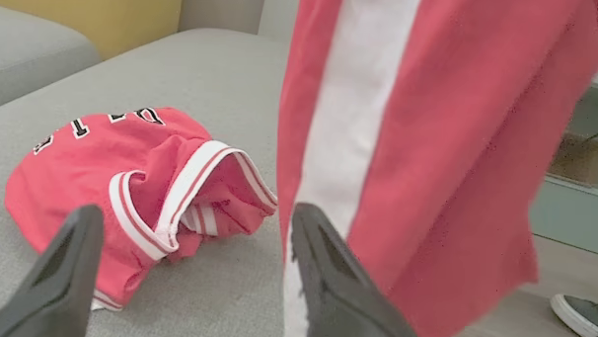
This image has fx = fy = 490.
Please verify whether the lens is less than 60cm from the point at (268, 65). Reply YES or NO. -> NO
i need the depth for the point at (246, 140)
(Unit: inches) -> 24.4in
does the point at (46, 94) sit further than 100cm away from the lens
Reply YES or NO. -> NO
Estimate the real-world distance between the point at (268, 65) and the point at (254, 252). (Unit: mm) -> 625mm
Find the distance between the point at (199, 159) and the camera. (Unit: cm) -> 33.6cm
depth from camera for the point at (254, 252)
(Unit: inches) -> 17.0in
